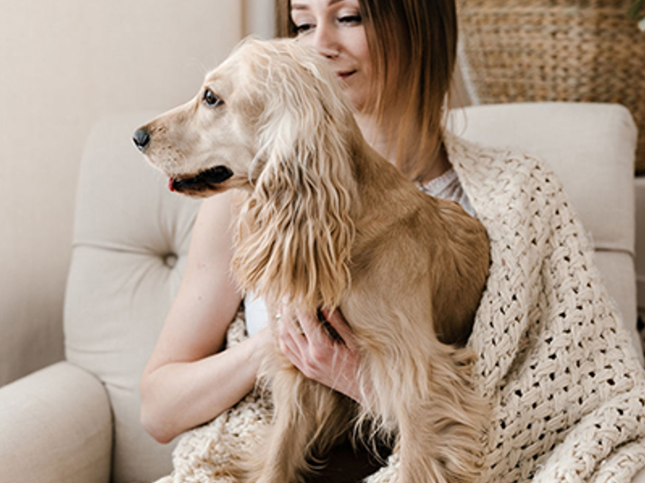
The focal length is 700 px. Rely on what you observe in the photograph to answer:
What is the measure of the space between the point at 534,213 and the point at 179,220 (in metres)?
0.79

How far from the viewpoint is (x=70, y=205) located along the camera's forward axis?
1.79 metres

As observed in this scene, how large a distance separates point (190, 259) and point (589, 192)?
0.85 m

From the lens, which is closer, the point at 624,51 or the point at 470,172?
the point at 470,172

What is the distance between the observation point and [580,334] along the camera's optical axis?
112cm

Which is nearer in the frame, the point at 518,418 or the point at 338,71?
the point at 518,418

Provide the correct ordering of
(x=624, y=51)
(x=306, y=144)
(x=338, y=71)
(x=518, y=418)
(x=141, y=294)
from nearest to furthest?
(x=306, y=144), (x=518, y=418), (x=338, y=71), (x=141, y=294), (x=624, y=51)

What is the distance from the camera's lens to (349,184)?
3.00ft

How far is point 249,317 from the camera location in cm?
129

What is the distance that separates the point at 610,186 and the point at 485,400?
0.69 m

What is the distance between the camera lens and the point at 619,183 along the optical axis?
1.50m

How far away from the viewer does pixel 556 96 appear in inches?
80.7

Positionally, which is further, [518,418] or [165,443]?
[165,443]

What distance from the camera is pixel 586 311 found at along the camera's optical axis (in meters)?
1.14

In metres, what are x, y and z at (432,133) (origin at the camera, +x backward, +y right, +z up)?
(-1.34, 0.21, 0.21)

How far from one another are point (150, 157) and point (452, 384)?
1.71 ft

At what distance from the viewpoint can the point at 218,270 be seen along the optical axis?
1277 millimetres

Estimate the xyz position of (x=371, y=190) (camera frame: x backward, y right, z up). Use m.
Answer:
(-0.96, 0.07, 0.07)

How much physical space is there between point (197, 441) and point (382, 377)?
42cm

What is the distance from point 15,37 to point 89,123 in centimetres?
31

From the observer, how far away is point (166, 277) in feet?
5.24

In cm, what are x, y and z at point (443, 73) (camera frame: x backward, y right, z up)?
(-137, 24, 33)

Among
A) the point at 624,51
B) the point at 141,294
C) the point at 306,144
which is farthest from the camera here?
the point at 624,51
